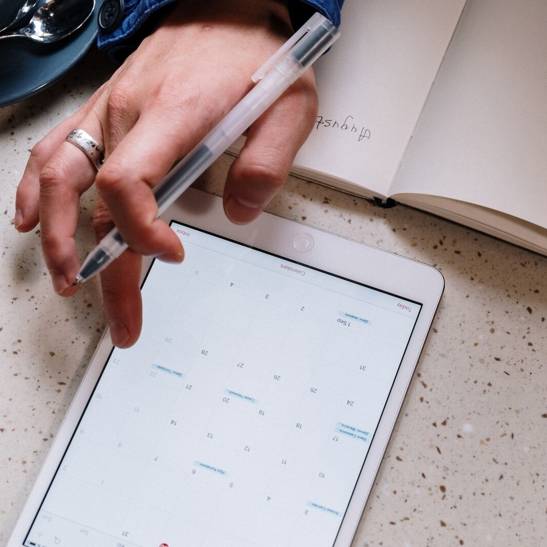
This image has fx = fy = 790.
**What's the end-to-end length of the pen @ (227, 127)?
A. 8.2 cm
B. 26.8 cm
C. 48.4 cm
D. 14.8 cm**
D

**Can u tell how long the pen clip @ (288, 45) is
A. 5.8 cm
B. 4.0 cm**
B

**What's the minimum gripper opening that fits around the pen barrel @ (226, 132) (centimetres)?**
0.9 cm

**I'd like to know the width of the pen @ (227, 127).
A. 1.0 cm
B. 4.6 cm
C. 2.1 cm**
A

